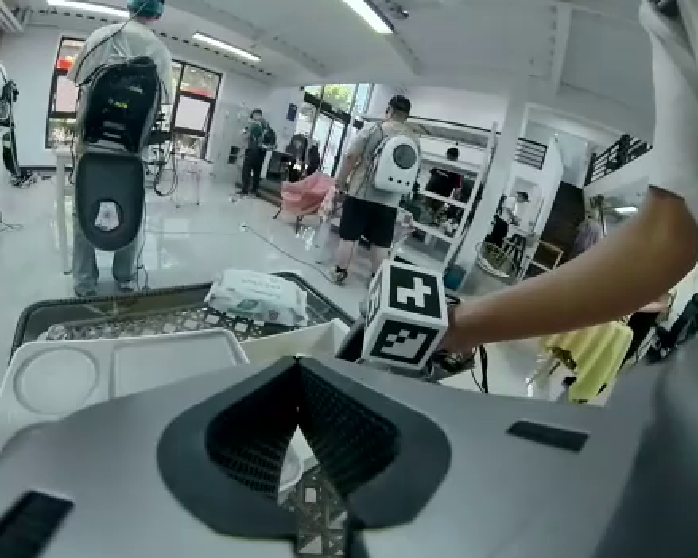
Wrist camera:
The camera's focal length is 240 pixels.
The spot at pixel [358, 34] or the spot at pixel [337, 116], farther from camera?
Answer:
spot at pixel [337, 116]
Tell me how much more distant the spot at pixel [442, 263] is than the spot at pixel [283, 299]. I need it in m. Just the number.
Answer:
2.70
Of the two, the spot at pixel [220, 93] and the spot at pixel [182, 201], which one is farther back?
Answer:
spot at pixel [220, 93]
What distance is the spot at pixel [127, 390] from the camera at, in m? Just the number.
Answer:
0.17
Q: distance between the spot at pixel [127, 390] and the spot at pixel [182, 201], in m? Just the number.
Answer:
3.60
